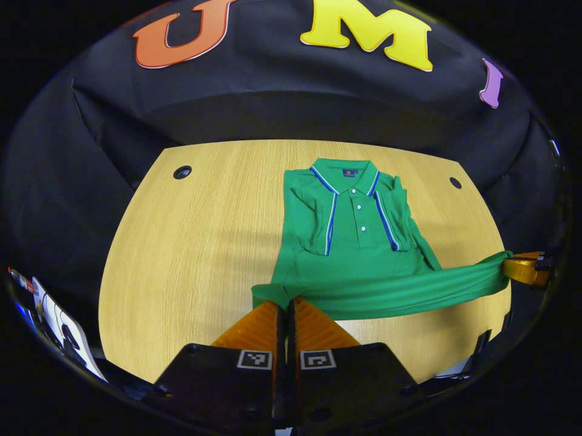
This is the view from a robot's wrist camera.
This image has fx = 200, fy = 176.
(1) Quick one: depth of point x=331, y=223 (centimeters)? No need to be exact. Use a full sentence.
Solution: The camera is separated from point x=331, y=223 by 37 centimetres.
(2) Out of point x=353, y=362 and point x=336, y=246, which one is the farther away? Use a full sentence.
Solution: Between point x=353, y=362 and point x=336, y=246, the greater distance from the camera belongs to point x=336, y=246.
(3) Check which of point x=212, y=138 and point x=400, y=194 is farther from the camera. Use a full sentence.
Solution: As for point x=212, y=138 and point x=400, y=194, the farther away is point x=212, y=138.
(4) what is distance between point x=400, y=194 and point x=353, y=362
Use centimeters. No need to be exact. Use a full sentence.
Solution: The direct distance between point x=400, y=194 and point x=353, y=362 works out to 46 centimetres.
